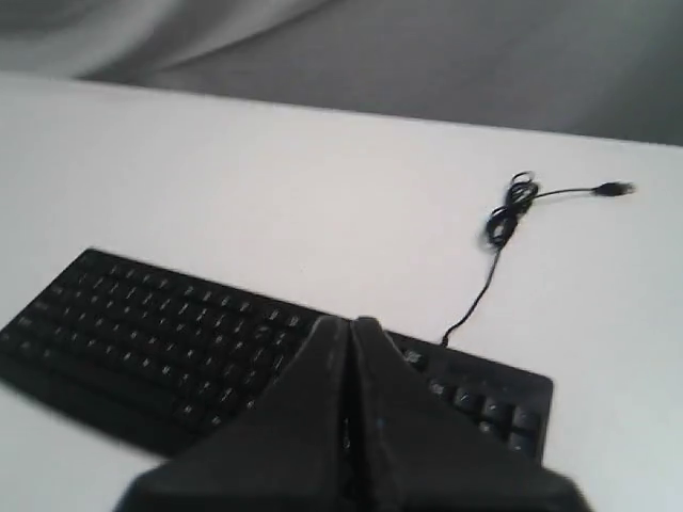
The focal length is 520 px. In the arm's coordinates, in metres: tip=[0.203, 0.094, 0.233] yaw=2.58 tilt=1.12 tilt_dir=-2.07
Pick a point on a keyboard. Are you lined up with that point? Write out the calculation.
Keyboard: at (153, 354)
Spot straight below the gripper: below the picture
Error right in the picture ≈ -0.171 m
Error up in the picture ≈ 0.158 m
Picture right, in the arm's axes = (cos(yaw), sin(yaw)) = (cos(2.58), sin(2.58)) = (-0.846, 0.533)
Picture up, in the arm's axes = (-sin(yaw), cos(yaw)) = (-0.533, -0.846)
Move = error right · picture right + error up · picture up = -0.171 · (-0.846, 0.533) + 0.158 · (-0.533, -0.846) = (0.060, -0.225) m
Goal = tip + move = (0.203, 0.094) + (0.060, -0.225) = (0.263, -0.131) m
Distance to move = √(0.060² + (-0.225)²) = 0.233 m
Lined up (within 0.02 m)? 0.233 ≥ 0.02, so no
